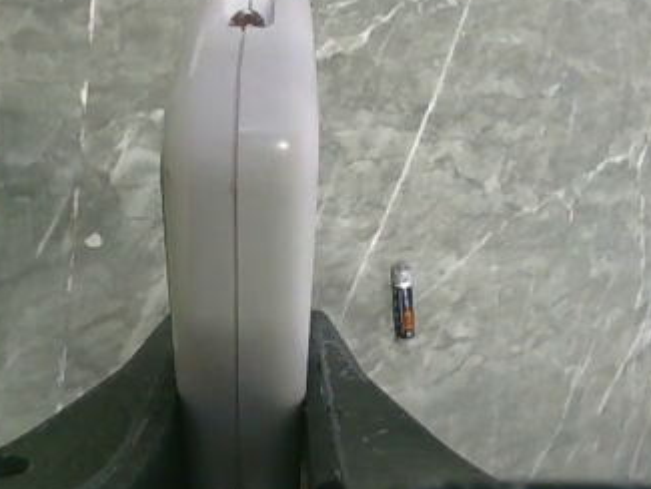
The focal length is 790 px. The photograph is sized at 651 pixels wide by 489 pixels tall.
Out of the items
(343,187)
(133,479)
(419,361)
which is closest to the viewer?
(133,479)

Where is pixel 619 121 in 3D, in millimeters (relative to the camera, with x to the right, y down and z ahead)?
(199, -84, 539)

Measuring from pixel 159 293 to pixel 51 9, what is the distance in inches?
4.68

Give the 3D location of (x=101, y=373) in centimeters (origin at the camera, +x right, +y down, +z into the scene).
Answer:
(-9.0, 5.2, 31.1)

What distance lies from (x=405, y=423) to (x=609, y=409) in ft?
1.777

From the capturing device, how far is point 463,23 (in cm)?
42.1

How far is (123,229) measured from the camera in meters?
0.308

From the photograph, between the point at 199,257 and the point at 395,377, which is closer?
the point at 199,257

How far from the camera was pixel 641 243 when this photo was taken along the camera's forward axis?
58.3 cm

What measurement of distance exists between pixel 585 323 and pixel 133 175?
358 millimetres

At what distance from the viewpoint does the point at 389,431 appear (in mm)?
89

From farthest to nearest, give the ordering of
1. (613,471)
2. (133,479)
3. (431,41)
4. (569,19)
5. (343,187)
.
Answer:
(613,471)
(569,19)
(431,41)
(343,187)
(133,479)

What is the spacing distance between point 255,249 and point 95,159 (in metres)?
0.229

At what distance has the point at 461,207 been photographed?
1.449 ft

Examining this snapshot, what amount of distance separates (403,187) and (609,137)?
200 mm

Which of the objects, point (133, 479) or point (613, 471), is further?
point (613, 471)

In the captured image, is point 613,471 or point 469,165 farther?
point 613,471

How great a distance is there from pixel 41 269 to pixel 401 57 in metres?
0.208

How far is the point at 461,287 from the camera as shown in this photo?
0.452 meters

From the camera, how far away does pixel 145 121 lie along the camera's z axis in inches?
12.11

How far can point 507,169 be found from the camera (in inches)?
18.28

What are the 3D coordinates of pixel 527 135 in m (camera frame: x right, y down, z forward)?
(0.120, -0.065, 0.473)

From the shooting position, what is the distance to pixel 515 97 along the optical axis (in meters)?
0.460
